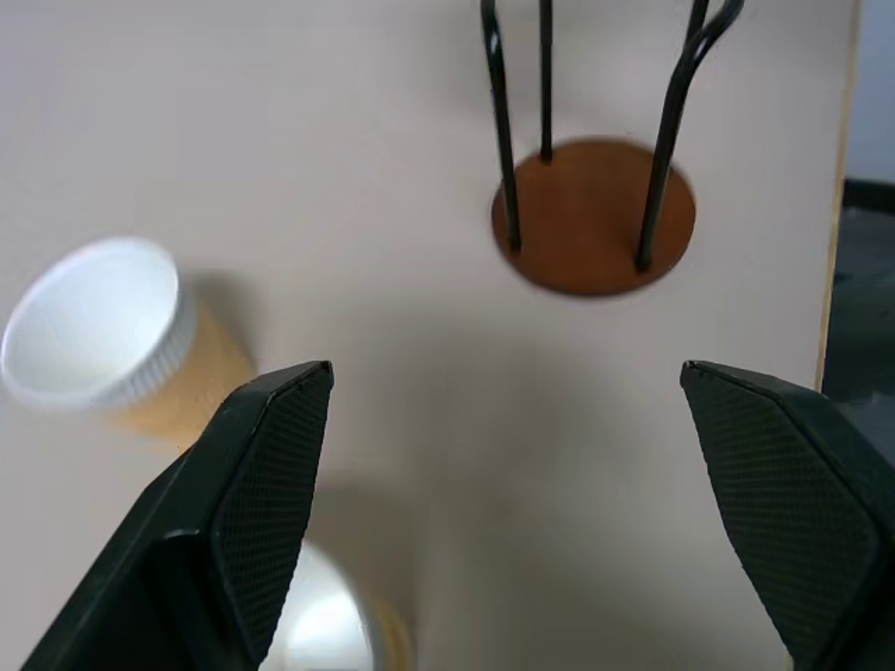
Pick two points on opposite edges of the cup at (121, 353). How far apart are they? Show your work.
Real span ≈ 6.2 cm
Endpoints: (69, 412), (183, 285)
Span in pixels = √((183 - 69)² + (412 - 285)²) = 171 px
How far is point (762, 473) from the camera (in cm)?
7.8
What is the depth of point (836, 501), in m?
0.063
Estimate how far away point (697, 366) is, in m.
0.101
